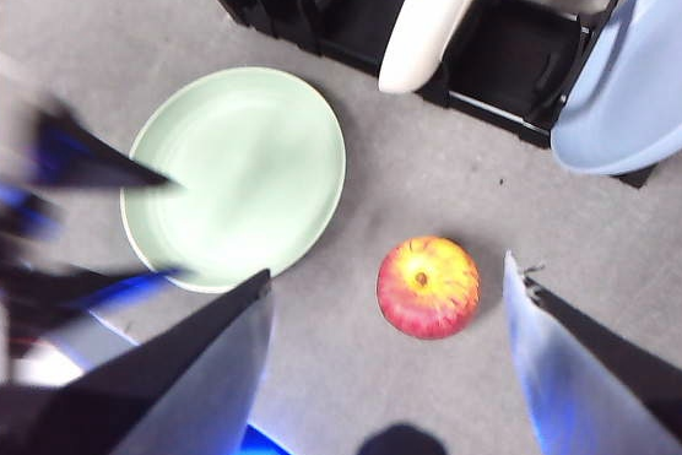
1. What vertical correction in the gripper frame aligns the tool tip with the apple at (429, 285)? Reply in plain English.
The up/down move of the end effector in its own frame that lines it up with the apple at (429, 285) is 12.7 centimetres down.
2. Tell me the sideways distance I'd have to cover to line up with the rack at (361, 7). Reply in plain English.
The off-center distance of the rack at (361, 7) from the gripper centerline is 2.9 centimetres to the left.
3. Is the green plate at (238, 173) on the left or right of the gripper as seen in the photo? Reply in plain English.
Compared with the jaws, the green plate at (238, 173) is off to the left.
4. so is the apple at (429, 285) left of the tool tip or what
No.
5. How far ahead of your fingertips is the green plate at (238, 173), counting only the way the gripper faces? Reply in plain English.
The gripper's remaining advance to be level with the green plate at (238, 173) is 33.9 centimetres.
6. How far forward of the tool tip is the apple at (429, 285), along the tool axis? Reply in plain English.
Measured along the approach axis, the fingertips are short of the apple at (429, 285) by 20.0 centimetres.
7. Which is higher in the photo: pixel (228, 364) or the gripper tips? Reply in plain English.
The gripper tips are higher in the photo.
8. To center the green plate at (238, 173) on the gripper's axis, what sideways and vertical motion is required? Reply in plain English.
To center the green plate at (238, 173) on the tool axis, the gripper moves 13.5 centimetres to the left and 10.0 centimetres down.
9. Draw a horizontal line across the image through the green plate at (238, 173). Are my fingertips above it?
No.
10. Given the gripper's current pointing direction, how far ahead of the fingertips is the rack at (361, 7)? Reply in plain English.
To be level with the rack at (361, 7), the gripper must still advance 42.4 centimetres.
